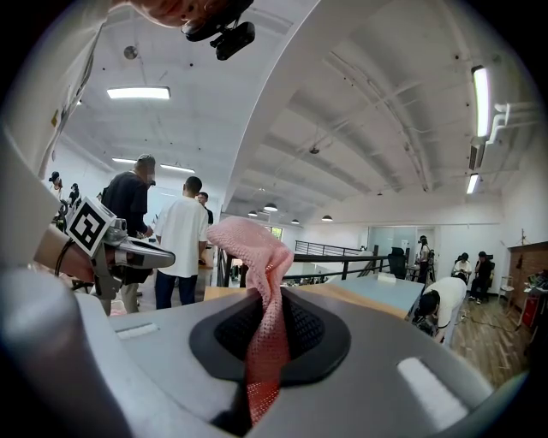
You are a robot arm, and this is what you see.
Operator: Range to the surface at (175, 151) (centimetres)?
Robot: The surface at (175, 151) sits about 366.9 centimetres away.
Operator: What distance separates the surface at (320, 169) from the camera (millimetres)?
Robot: Depth: 4106 millimetres.
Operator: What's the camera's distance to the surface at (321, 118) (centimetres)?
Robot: It's roughly 222.1 centimetres from the lens.
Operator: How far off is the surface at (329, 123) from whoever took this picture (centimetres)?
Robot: Approximately 231.1 centimetres.
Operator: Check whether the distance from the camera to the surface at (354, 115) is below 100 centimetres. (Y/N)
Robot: N
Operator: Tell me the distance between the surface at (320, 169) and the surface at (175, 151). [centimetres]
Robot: ~525.8 centimetres
